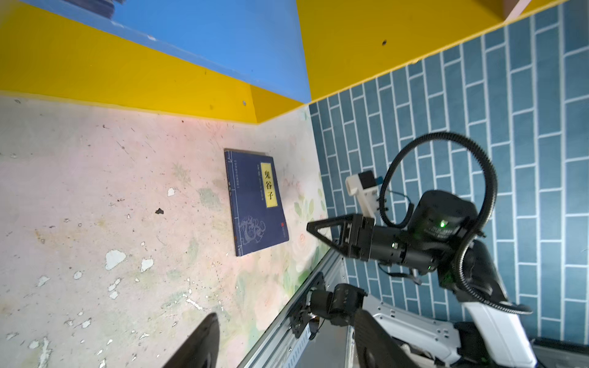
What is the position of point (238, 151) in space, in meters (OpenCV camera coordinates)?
(-0.094, -0.081, 0.397)

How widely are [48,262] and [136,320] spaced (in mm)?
106

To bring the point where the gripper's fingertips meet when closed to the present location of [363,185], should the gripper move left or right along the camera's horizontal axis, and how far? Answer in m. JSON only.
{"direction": "right", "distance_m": 0.128}

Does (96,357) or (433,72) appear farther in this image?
(433,72)

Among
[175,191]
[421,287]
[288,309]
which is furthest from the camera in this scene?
[421,287]

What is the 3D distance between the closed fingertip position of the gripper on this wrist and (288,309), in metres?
0.453

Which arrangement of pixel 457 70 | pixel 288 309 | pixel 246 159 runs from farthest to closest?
pixel 457 70 > pixel 288 309 > pixel 246 159

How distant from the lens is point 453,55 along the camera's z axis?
54.4 centimetres

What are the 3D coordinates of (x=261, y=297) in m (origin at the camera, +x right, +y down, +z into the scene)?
(-0.055, 0.195, 0.427)

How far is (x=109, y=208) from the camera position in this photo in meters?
0.233

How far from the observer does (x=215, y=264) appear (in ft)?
1.121

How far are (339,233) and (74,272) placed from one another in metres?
0.343

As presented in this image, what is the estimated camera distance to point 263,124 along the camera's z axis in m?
0.480

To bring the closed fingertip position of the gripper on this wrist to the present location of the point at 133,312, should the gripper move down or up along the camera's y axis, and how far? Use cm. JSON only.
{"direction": "down", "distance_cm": 7.6}

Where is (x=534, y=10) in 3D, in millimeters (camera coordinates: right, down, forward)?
(256, -182, 216)

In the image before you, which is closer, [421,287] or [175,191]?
[175,191]

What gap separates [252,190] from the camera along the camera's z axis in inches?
16.43

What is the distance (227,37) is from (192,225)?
0.765 feet

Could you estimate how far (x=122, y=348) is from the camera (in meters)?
0.232

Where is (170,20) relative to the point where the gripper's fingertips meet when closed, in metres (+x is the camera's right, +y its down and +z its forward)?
(-0.090, -0.177, 0.063)

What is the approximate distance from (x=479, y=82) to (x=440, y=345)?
1.966 ft

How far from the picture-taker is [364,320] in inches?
3.62

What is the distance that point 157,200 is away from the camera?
0.276m

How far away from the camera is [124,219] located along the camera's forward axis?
244 mm

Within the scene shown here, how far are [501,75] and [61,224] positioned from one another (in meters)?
0.866

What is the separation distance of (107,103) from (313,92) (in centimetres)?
29.6

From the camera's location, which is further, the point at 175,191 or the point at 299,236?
the point at 299,236
